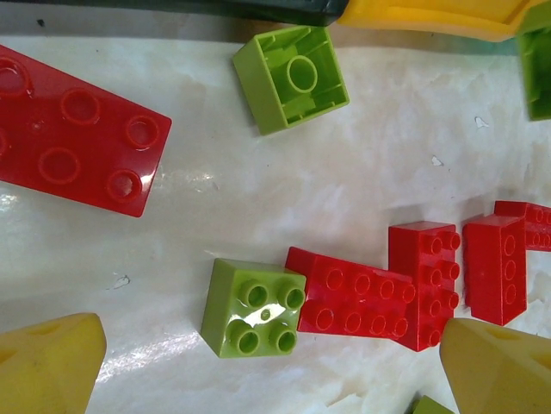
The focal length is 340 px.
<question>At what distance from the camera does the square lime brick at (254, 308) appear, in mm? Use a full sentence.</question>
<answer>From the viewpoint of this photo, the square lime brick at (254, 308) is 117 millimetres away.</answer>
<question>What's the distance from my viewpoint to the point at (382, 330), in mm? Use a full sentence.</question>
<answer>Seen from the camera, the point at (382, 330) lies at a depth of 150 millimetres.</answer>
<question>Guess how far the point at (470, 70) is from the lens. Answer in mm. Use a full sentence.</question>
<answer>From the lens, the point at (470, 70) is about 210 millimetres away.</answer>
